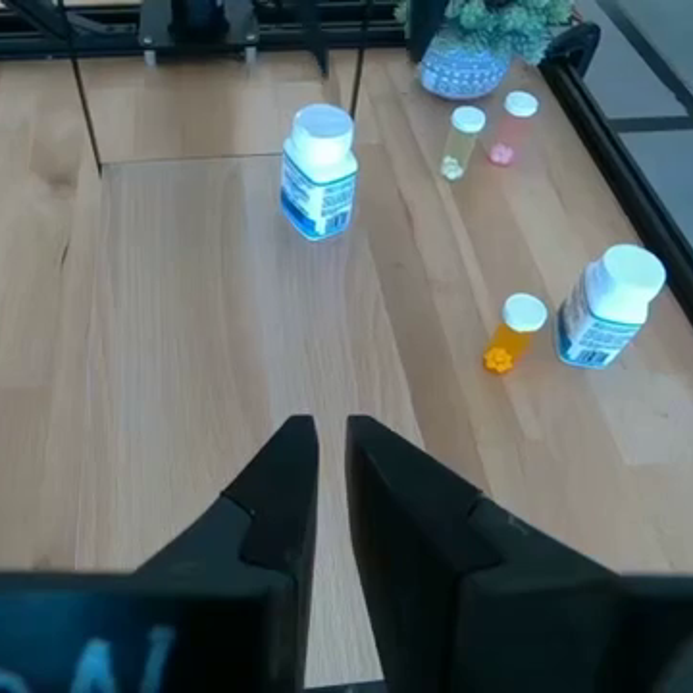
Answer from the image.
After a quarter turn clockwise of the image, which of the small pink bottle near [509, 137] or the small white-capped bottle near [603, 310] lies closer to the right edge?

the small pink bottle

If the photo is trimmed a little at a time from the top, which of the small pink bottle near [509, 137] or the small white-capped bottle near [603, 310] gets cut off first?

the small pink bottle

